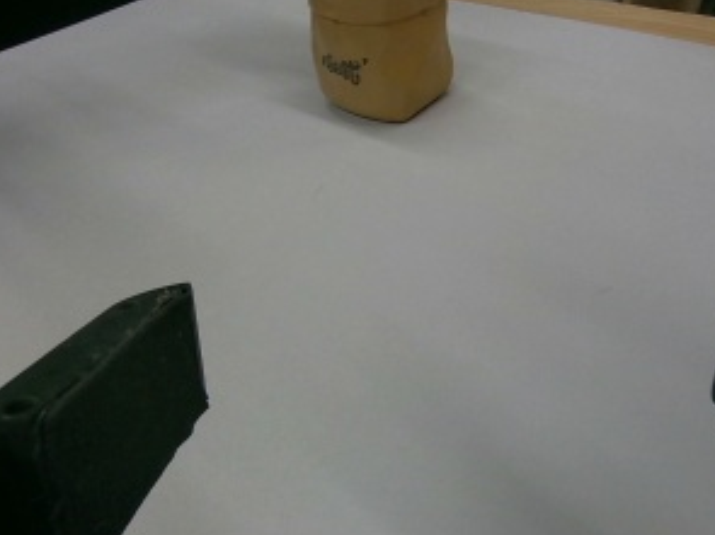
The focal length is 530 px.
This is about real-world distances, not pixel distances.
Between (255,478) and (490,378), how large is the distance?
0.08 metres

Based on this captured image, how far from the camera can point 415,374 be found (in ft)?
0.60

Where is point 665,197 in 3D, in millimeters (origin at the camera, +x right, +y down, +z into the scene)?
(136, -31, 220)

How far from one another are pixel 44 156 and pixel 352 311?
0.26 meters

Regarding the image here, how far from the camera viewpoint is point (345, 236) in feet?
0.80

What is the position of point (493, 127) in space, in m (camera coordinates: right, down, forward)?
(0.076, -0.078, 0.286)

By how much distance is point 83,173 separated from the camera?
333mm

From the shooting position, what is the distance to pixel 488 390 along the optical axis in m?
0.17

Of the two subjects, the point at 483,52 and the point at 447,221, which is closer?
the point at 447,221

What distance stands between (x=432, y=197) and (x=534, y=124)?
8.0cm

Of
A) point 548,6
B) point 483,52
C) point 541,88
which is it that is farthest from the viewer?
point 548,6

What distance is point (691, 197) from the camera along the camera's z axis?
21.7cm

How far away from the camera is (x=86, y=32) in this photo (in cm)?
53.6

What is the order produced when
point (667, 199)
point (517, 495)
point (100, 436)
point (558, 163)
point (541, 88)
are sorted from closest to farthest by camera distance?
1. point (100, 436)
2. point (517, 495)
3. point (667, 199)
4. point (558, 163)
5. point (541, 88)

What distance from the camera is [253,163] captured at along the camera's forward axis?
0.999ft

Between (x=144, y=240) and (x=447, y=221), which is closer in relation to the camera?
(x=447, y=221)

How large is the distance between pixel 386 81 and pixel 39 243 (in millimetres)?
200

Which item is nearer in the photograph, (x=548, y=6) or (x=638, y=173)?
(x=638, y=173)

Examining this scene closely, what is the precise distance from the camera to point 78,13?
639 mm

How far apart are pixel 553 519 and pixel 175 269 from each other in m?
0.19

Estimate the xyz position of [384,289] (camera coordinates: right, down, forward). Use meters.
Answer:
(0.011, 0.009, 0.215)

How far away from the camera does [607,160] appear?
24.6 cm

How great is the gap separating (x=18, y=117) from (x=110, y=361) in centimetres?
42.6
